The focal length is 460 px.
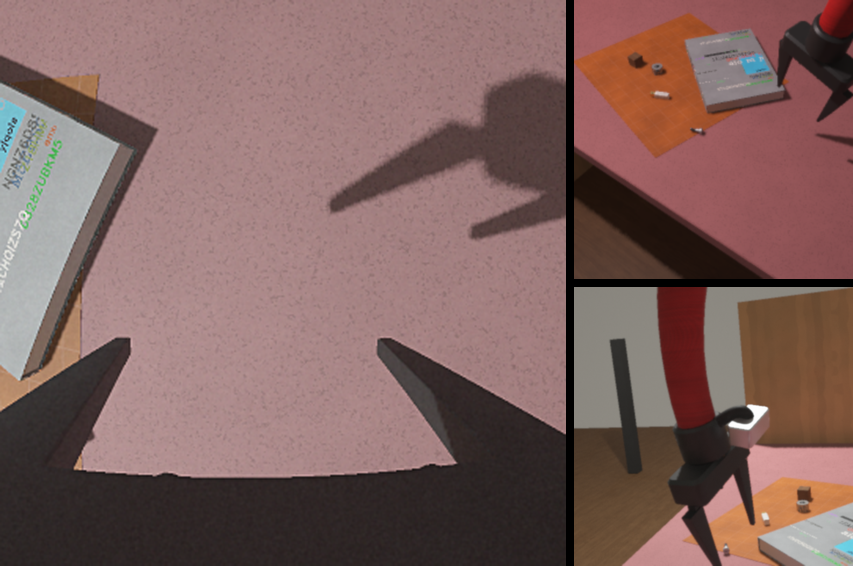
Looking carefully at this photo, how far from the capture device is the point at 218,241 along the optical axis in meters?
0.253

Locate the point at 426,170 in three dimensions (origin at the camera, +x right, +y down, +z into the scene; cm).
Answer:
(7.7, -5.8, 23.2)

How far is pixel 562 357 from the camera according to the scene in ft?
0.771

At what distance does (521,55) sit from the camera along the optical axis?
0.705ft

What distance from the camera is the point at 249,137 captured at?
24.2 cm

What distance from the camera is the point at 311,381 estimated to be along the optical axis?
25.7cm

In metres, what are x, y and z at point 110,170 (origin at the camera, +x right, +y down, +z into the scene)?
(-0.094, -0.063, 0.238)

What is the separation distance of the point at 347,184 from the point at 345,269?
0.147ft

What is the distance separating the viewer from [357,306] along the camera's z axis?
248 mm

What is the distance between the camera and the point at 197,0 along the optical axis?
0.234m

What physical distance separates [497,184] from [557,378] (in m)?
0.116

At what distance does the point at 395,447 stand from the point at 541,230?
147mm

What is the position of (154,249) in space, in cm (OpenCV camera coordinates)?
(-7.3, -2.0, 25.9)

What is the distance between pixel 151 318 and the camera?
26.5 cm

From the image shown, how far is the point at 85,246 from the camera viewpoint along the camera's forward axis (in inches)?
10.19
